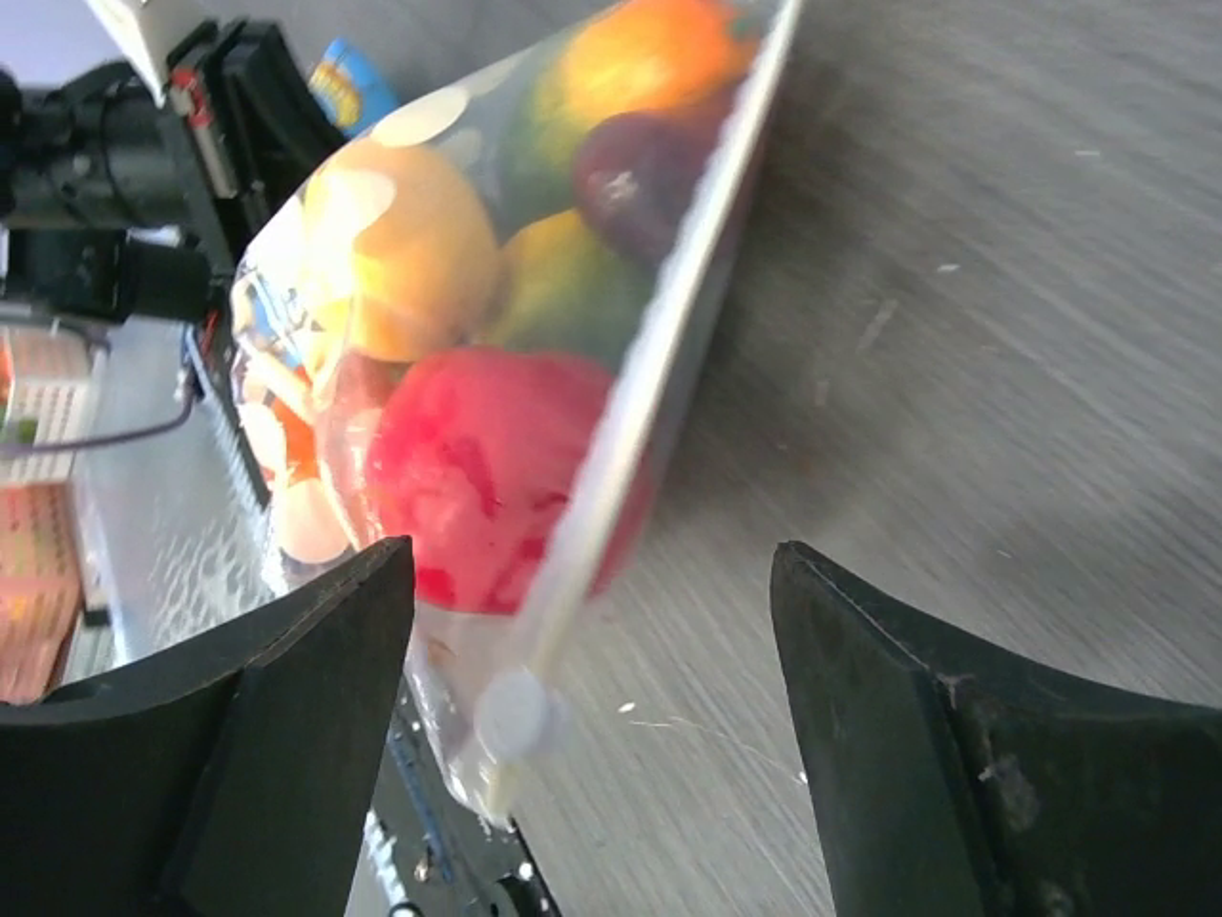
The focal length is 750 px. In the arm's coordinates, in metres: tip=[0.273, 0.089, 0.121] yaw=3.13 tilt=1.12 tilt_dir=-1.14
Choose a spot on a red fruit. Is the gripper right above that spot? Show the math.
Red fruit: pixel (482, 440)
Where the gripper would land: (589, 556)
Gap right in the picture: about -0.037 m
Gap up in the picture: about 0.027 m
Picture right, in the arm's axes = (cos(yaw), sin(yaw)) = (cos(3.13), sin(3.13)) = (-1.000, 0.012)
Picture up, in the arm's axes = (-sin(yaw), cos(yaw)) = (-0.012, -1.000)
Move = gap right * picture right + gap up * picture up = -0.037 * (-1.000, 0.012) + 0.027 * (-0.012, -1.000) = (0.037, -0.027) m
New position = tip + move = (0.273, 0.089) + (0.037, -0.027) = (0.310, 0.062) m
Length of the move = sqrt(0.037^2 + (-0.027)^2) = 0.046 m
Lined up (within 0.02 m)? 0.046 >= 0.02, so no
